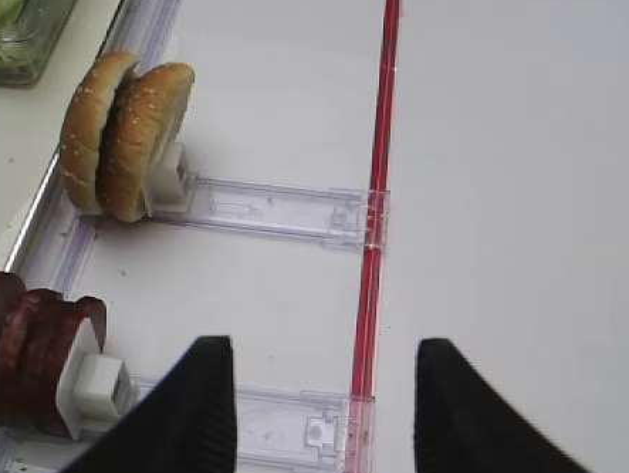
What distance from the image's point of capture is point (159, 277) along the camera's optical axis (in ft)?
1.228

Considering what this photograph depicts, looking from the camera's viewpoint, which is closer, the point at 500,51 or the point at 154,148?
the point at 154,148

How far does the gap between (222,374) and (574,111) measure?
1.324ft

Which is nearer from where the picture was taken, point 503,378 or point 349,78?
point 503,378

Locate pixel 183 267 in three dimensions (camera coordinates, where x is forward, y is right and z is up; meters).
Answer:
(0.378, -0.071, -0.017)

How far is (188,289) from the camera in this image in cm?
37.1

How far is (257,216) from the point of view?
1.306 feet

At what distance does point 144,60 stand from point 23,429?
0.852ft

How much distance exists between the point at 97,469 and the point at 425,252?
1.042 feet

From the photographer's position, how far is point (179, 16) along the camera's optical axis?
496mm

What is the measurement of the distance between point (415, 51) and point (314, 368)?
0.245 m

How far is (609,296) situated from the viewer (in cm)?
37.6

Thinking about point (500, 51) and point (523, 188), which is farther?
point (500, 51)

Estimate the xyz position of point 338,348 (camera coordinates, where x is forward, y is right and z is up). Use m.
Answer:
(0.354, 0.012, -0.057)

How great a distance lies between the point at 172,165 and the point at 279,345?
11.0 cm

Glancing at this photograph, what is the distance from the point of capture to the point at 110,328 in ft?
1.179

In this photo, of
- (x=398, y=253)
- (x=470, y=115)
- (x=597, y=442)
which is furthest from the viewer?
(x=470, y=115)

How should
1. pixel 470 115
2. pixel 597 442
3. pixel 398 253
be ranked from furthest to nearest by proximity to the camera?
pixel 470 115 → pixel 398 253 → pixel 597 442

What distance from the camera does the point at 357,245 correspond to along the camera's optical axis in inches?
15.28

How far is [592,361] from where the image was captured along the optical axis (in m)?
0.354

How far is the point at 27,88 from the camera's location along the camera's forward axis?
44.7 centimetres

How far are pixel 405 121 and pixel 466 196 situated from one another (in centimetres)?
6.8

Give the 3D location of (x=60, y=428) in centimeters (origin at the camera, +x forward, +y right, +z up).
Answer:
(29.6, -10.5, -7.9)
